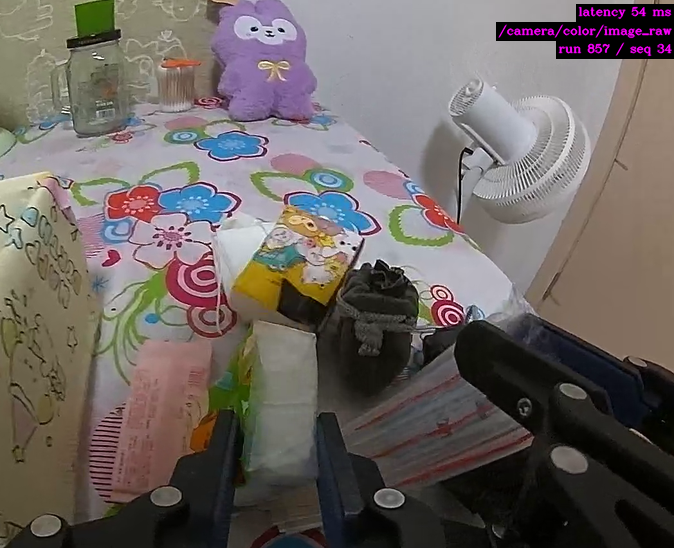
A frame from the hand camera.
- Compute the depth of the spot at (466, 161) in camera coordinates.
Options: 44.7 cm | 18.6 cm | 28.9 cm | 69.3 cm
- 69.3 cm
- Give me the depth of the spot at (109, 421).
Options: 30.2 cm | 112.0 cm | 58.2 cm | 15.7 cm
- 15.7 cm
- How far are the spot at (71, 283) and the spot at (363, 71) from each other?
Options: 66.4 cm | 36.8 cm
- 66.4 cm
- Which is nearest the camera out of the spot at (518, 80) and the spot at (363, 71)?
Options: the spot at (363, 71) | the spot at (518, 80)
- the spot at (363, 71)
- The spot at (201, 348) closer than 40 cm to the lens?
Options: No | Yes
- Yes
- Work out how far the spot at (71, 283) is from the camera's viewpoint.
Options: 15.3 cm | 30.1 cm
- 15.3 cm
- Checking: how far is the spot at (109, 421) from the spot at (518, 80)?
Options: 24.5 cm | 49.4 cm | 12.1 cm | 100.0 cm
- 100.0 cm
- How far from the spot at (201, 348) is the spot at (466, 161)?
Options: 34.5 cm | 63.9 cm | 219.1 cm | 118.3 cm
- 63.9 cm
